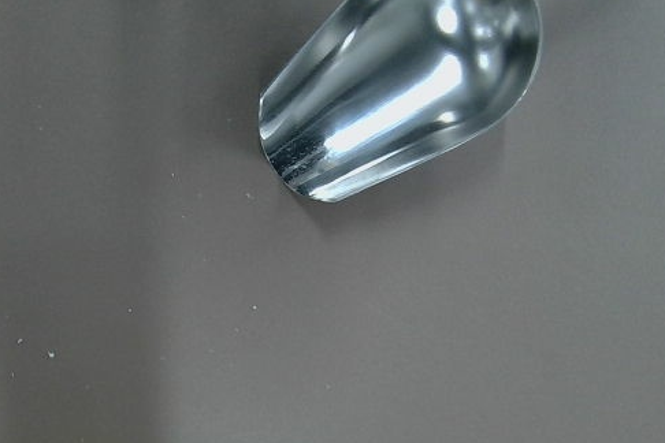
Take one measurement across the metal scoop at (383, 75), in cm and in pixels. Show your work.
Actual size ≈ 14.7 cm
Opposite edges: (261, 137), (535, 0)
Apparent size = √((535 − 261)² + (137 − 0)²) = 306 px
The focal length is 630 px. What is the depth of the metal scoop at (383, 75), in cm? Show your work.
Distance = focal length × actual size ÷ apparent size = 630 × 14.7 ÷ 306 = 30.3 cm
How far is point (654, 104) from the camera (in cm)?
34.8
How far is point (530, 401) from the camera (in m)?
0.358
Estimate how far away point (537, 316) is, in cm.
35.5
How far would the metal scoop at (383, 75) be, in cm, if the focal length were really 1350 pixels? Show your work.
Distance = focal length × actual size ÷ apparent size = 1350 × 14.7 ÷ 306 = 64.9 cm
